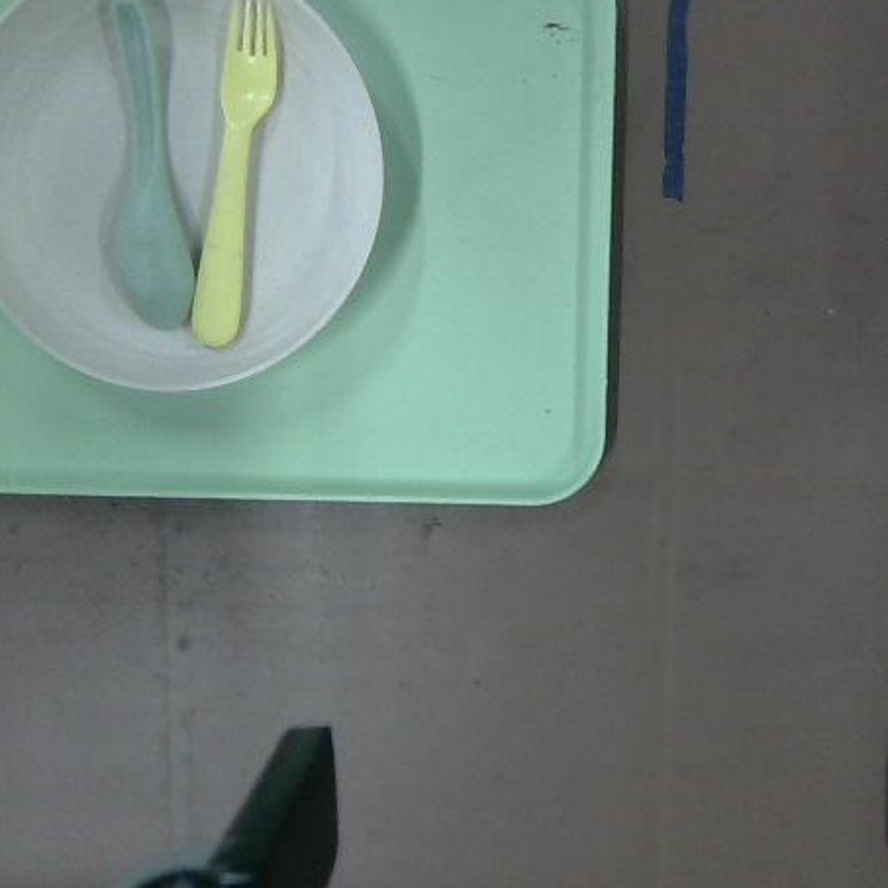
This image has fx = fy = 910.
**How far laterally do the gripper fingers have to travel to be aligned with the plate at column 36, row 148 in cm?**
25.0 left

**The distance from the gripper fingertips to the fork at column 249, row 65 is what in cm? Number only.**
36.7

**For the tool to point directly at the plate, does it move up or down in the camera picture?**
up

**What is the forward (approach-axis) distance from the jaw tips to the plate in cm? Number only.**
27.9

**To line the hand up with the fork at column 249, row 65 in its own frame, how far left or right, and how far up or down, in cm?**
14.7 left, 19.3 up

